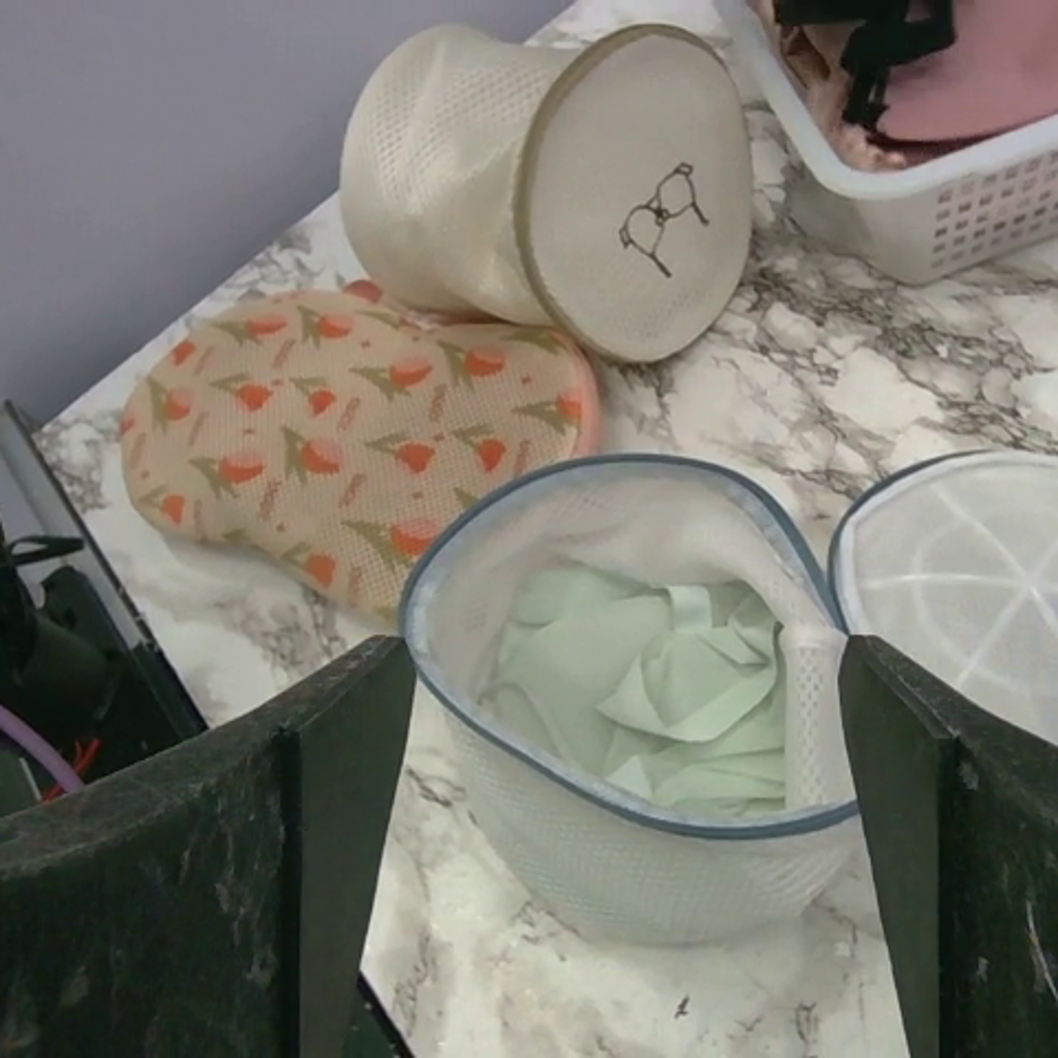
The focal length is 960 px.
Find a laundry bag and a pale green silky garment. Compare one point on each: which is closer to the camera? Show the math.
Laundry bag: pixel (543, 166), depth: about 43.7 cm
Pale green silky garment: pixel (640, 688), depth: about 38.4 cm
Comparison: 38.4 < 43.7
Closer to the camera: pale green silky garment
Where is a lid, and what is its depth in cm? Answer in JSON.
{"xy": [633, 188], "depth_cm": 47.6}
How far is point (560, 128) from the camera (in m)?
0.44
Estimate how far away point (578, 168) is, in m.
0.45
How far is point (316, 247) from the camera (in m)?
0.68
